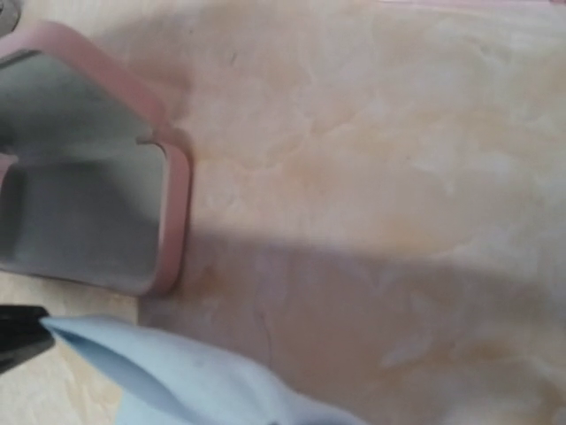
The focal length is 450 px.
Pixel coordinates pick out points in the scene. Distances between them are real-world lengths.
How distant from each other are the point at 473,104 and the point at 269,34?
0.09 m

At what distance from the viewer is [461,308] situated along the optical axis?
0.13 m

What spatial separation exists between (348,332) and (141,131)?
120 mm

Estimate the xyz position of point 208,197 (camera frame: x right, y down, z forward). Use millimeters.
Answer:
(-30, -6, 192)

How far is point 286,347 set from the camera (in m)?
0.16

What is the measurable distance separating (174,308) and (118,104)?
89 mm

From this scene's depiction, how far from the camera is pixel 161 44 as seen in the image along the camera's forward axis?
0.744 ft

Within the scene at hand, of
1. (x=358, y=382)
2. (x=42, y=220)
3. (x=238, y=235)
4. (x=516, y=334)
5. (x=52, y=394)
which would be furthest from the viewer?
(x=42, y=220)

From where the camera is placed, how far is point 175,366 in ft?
0.37

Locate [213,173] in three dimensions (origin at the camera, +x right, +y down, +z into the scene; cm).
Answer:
(-2.8, -1.7, 19.2)

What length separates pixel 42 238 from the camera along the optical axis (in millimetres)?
255

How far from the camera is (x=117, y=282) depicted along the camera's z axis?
0.20 meters

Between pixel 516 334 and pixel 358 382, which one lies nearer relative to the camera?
pixel 516 334

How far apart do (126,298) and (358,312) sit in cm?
11.8

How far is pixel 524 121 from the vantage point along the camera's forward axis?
0.13 meters

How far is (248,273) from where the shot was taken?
17.5 cm

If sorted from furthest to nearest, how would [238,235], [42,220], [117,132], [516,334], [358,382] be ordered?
[42,220], [117,132], [238,235], [358,382], [516,334]

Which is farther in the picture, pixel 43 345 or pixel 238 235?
pixel 238 235

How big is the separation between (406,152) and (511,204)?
0.04 m

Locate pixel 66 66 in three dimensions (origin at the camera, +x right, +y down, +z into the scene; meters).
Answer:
(-0.077, -0.053, 0.151)

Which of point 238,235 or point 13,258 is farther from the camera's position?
point 13,258

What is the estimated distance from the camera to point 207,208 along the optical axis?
0.19 metres
